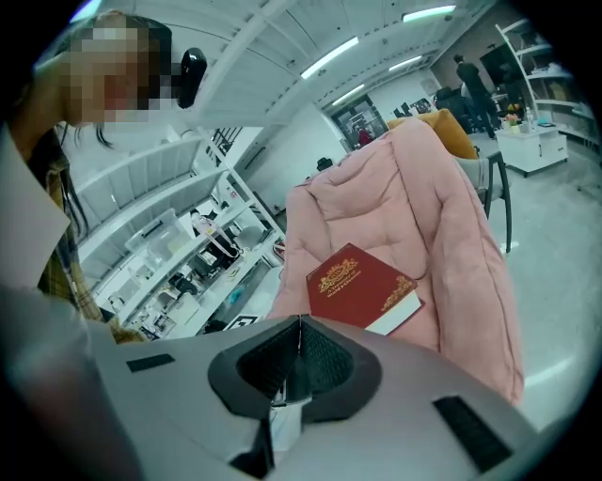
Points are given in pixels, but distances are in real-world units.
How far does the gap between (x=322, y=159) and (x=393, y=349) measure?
15.334 feet

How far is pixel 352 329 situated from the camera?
3.56 inches

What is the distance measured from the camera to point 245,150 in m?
3.568

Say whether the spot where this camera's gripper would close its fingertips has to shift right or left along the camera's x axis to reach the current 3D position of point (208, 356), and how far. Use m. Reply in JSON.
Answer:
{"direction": "left", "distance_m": 0.037}

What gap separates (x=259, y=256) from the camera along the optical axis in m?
1.228

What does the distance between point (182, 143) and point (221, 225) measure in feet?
2.865

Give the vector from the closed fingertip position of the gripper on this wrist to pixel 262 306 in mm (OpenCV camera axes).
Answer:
(-360, 558, 1172)

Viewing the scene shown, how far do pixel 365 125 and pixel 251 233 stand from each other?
4987 mm

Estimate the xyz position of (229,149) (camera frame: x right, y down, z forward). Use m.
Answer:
(-2.155, -2.840, 3.595)

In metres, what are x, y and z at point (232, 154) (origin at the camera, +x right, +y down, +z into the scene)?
(-2.069, -2.697, 3.662)

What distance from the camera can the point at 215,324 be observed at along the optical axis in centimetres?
101.4

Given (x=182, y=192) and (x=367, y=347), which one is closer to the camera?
(x=367, y=347)

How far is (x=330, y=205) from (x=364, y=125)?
5.105 meters

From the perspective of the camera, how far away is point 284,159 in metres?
4.303

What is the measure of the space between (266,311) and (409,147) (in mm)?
1406

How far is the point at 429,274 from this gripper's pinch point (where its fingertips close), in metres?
0.465

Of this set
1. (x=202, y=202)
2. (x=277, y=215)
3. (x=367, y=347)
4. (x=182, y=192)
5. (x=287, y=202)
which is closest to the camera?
(x=367, y=347)

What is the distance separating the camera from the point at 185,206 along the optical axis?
3.910 ft

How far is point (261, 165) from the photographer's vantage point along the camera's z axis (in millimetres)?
4633

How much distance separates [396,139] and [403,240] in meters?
0.342

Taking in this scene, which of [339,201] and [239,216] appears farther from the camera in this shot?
[239,216]

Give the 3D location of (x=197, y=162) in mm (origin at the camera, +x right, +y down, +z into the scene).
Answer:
(-1211, -938, 1309)

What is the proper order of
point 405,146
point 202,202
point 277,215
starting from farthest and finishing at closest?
point 277,215
point 202,202
point 405,146

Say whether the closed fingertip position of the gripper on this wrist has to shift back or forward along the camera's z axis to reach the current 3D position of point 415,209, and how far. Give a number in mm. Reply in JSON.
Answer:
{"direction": "forward", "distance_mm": 258}

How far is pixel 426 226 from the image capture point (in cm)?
33.1

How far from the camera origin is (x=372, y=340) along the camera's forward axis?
0.072 meters

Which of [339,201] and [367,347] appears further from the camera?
[339,201]
